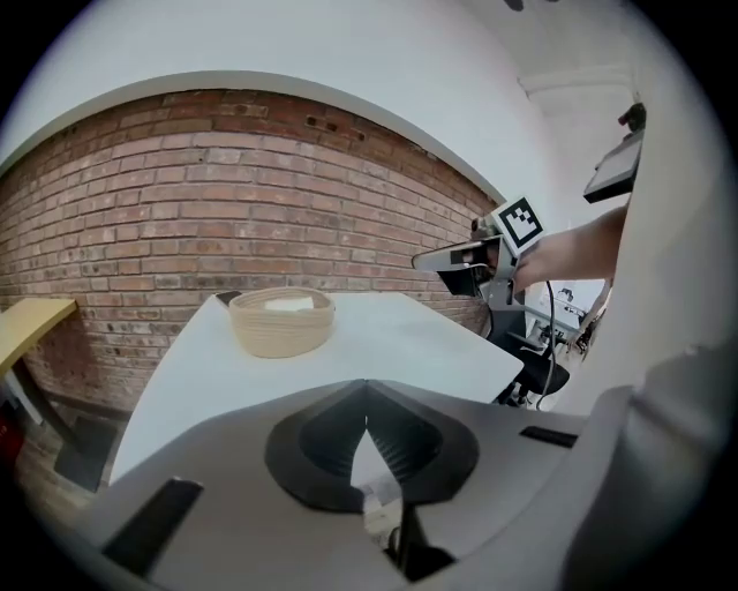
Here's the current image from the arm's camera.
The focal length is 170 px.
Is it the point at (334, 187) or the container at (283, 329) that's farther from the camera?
The point at (334, 187) is the farther one.
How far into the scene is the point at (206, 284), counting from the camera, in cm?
Roughly 45.3 centimetres.
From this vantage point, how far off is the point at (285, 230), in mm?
Roughly 527 millimetres from the viewpoint.
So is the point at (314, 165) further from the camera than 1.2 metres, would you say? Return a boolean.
false
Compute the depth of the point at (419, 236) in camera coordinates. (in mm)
Estimated at 791 millimetres.
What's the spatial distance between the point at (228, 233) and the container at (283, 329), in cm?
They're about 42.4 centimetres apart.
